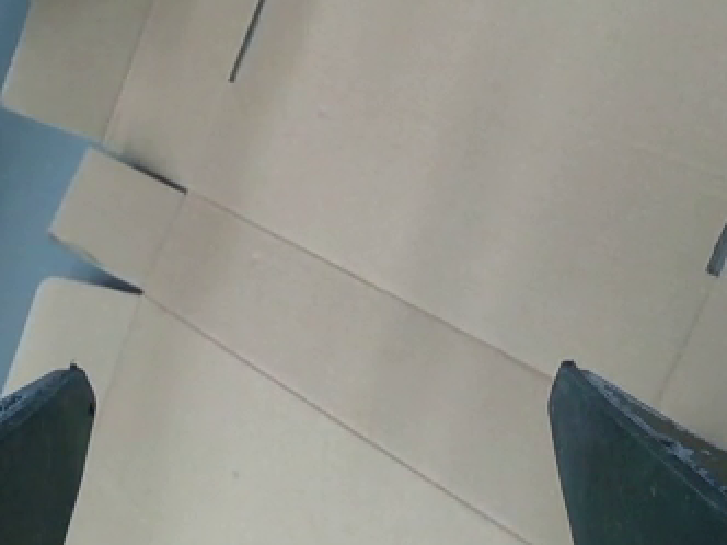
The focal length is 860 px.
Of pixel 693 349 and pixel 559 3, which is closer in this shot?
pixel 693 349

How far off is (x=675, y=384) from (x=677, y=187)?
0.072 m

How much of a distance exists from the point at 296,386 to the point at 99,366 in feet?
0.442

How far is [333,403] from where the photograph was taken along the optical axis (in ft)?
1.271

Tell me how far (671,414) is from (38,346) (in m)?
0.356

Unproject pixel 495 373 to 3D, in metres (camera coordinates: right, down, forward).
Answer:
(0.053, 0.041, 0.349)

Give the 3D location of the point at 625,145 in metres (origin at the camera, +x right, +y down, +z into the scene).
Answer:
(0.100, -0.049, 0.332)

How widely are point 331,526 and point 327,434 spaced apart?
40 millimetres

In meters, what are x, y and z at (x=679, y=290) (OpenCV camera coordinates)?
(0.115, 0.006, 0.315)

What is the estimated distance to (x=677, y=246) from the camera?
317 mm

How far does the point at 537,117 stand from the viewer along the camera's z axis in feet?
1.156

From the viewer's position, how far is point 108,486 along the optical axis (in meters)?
0.456

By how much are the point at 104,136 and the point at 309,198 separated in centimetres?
15.5

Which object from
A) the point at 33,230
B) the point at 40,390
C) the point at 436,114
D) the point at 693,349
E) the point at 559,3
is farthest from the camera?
the point at 33,230

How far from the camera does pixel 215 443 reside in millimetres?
421

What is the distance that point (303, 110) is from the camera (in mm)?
416

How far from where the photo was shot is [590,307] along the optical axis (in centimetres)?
33.2

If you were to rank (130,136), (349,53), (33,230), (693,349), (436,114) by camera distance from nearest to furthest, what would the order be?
(693,349), (436,114), (349,53), (130,136), (33,230)

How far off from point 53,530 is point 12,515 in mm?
18

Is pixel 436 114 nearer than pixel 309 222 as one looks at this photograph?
Yes

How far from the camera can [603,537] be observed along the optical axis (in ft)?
0.407

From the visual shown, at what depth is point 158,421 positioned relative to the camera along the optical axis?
0.443 metres
